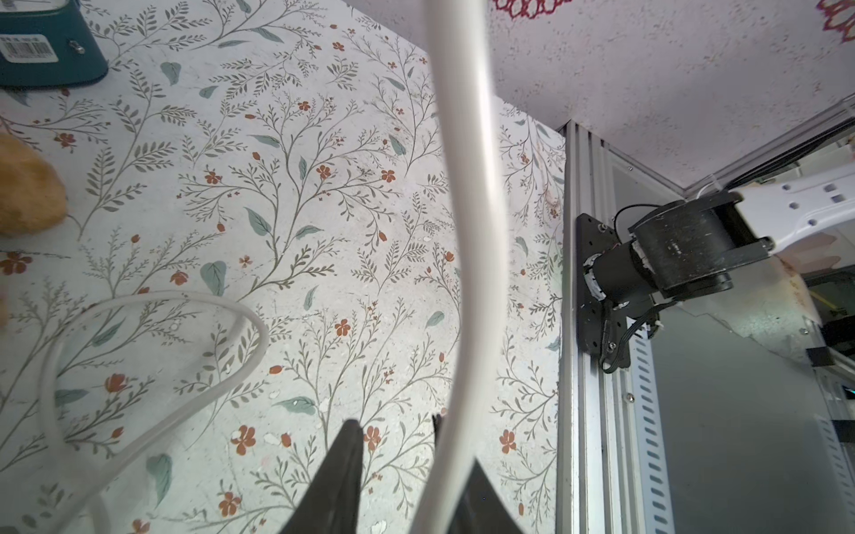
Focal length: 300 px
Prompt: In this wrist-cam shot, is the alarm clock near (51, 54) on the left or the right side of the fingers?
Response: The answer is left.

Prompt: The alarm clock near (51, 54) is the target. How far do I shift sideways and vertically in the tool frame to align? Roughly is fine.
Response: Move the gripper 0.29 m to the left and 0.12 m up.

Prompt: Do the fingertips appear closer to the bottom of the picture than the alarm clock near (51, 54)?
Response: Yes.

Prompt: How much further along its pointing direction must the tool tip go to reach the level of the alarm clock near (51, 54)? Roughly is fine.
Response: Roughly 0.23 m ahead of the tips.

